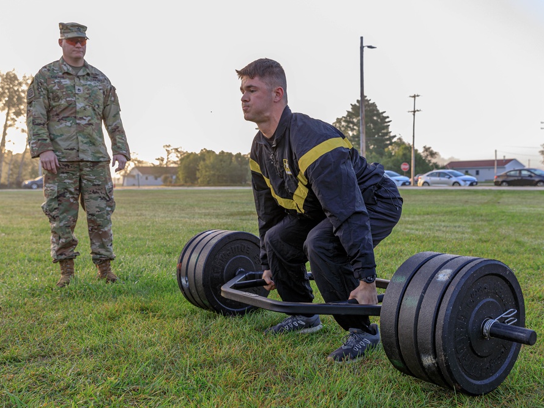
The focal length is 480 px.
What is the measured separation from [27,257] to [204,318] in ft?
11.9

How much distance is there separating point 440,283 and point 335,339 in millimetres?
1146

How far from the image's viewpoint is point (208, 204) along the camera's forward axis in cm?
1859

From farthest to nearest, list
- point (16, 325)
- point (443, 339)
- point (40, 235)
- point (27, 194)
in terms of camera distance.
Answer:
point (27, 194), point (40, 235), point (16, 325), point (443, 339)

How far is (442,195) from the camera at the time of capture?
23.7 m

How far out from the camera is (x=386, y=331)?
7.31 ft

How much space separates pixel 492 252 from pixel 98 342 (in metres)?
5.24

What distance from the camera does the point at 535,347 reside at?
116 inches

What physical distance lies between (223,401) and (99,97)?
3509 mm

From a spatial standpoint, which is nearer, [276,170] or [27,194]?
[276,170]

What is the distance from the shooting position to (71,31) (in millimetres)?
4389

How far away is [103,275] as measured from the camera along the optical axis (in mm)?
4613

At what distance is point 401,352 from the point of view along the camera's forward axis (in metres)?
2.20

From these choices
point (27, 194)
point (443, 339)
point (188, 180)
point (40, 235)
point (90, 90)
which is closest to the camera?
point (443, 339)

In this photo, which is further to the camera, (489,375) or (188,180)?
(188,180)

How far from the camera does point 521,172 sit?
115ft

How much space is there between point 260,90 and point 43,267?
3.84 metres

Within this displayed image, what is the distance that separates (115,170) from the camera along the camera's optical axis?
191 inches

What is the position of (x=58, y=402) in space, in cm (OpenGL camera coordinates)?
(-100, -93, -222)

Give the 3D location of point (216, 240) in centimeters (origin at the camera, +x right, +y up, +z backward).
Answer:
(-39, -26, -342)

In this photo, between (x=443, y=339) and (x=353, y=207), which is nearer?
(x=443, y=339)

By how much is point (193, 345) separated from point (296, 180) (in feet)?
3.85

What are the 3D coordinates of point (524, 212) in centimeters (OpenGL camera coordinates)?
(670, -23, -1294)
